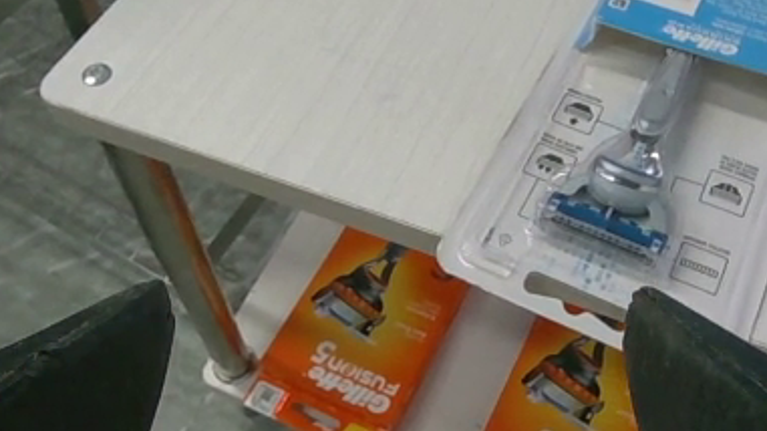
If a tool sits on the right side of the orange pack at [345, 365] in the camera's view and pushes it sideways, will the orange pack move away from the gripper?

Yes.

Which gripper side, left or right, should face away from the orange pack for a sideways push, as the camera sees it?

Right.

